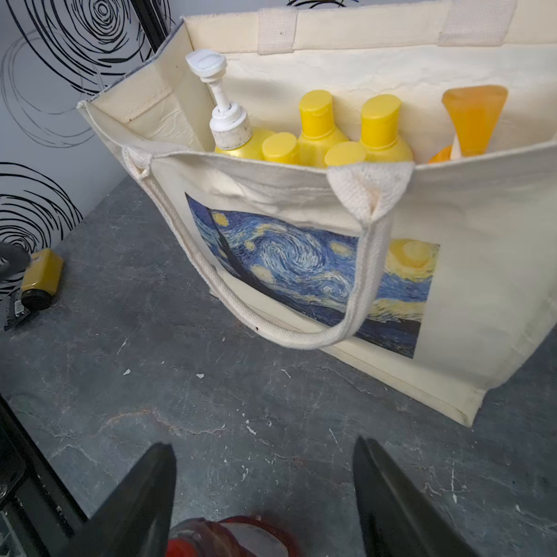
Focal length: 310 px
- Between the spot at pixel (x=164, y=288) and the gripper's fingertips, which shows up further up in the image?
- The spot at pixel (x=164, y=288).
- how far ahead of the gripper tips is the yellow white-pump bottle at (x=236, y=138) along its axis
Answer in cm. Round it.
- Approximately 23 centimeters.
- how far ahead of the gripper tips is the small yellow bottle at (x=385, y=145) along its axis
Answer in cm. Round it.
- Approximately 19 centimeters.
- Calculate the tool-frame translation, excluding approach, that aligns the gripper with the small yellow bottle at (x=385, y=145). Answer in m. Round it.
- Right by 0.09 meters, up by 0.07 meters.
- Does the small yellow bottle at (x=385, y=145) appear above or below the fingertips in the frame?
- Above.
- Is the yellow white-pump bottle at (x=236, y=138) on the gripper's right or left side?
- Left.
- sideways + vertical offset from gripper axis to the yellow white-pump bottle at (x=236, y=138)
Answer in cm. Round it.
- Left by 3 centimeters, up by 7 centimeters.
